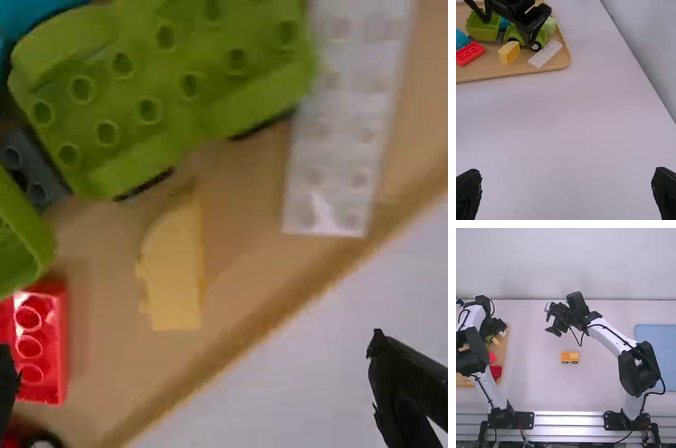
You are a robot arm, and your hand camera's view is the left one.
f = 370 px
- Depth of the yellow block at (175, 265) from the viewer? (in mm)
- Depth: 136 millimetres.
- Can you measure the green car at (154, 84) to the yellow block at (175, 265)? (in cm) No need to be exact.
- Best guess: 6 centimetres.
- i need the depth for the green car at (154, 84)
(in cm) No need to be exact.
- The camera is 12 centimetres from the green car at (154, 84).
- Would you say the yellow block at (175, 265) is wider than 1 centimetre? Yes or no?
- Yes.
